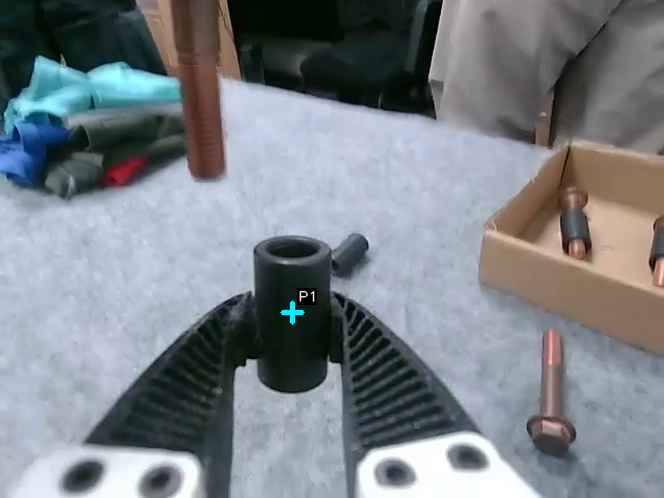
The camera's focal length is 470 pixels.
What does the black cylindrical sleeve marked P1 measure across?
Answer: 0.7 inches
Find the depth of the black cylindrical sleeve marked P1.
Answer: 4.5 inches
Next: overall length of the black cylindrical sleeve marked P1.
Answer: 1.6 inches
